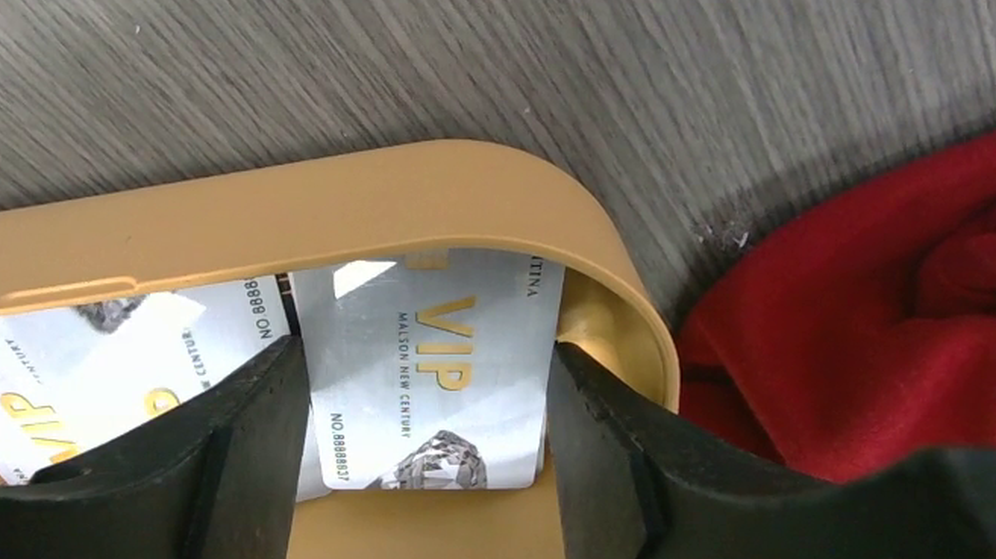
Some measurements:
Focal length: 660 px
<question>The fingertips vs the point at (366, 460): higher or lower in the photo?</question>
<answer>The fingertips are higher in the photo.</answer>
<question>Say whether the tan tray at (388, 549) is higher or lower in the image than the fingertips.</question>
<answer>In the image, the tan tray at (388, 549) appears lower than the fingertips.</answer>
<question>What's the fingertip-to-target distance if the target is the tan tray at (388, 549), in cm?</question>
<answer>5.4 centimetres, roughly.</answer>
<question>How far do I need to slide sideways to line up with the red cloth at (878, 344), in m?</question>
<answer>0.086 metres right.</answer>
